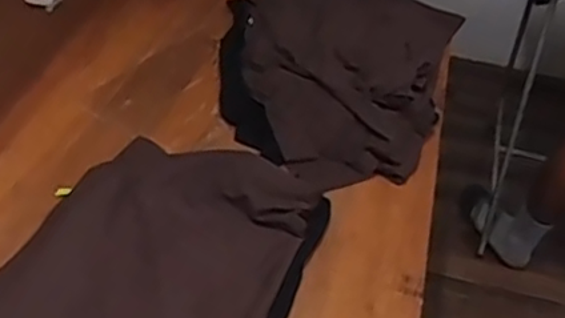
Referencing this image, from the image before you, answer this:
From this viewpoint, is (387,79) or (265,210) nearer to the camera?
(265,210)

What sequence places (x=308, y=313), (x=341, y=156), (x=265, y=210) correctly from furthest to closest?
(x=341, y=156), (x=265, y=210), (x=308, y=313)

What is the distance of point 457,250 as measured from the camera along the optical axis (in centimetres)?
219.3

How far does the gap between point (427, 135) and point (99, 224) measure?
577 mm

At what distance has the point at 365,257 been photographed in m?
1.054

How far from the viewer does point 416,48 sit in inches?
55.10

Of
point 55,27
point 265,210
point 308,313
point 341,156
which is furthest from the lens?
point 55,27

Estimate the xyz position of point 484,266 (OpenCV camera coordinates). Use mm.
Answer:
(581, 310, 2143)

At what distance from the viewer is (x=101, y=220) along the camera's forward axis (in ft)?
3.246

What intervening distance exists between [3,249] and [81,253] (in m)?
0.106

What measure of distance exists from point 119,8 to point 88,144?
43.5 cm

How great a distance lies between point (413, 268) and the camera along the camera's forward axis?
1043 mm

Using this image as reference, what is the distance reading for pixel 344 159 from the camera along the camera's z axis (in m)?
1.189

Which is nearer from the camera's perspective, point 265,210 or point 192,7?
point 265,210

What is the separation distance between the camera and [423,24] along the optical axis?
1451mm

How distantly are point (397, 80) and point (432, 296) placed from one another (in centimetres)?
95.3

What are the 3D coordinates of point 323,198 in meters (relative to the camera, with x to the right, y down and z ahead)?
(0.060, 0.059, 1.100)

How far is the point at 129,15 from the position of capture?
4.919 ft

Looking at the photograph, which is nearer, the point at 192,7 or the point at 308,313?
the point at 308,313

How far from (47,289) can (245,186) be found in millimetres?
293

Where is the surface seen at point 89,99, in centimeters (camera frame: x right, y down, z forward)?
(-32.1, -10.0, 125.6)

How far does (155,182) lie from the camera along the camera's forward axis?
1036mm

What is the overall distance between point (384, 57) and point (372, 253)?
1.432ft
